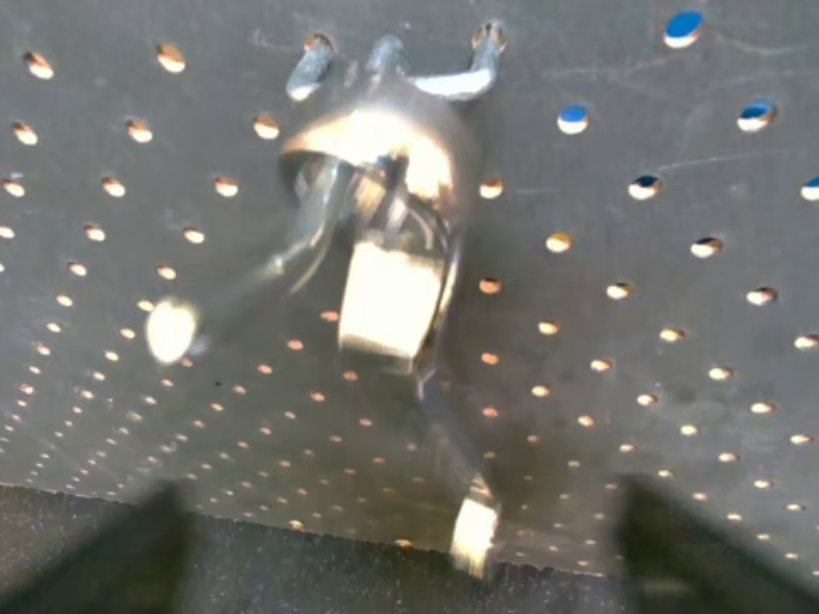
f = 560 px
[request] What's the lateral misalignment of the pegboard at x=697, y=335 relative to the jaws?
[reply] Right 6.4 centimetres
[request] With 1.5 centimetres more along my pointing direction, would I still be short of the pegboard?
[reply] Yes
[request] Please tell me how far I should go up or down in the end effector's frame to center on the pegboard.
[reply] Up 1.7 centimetres
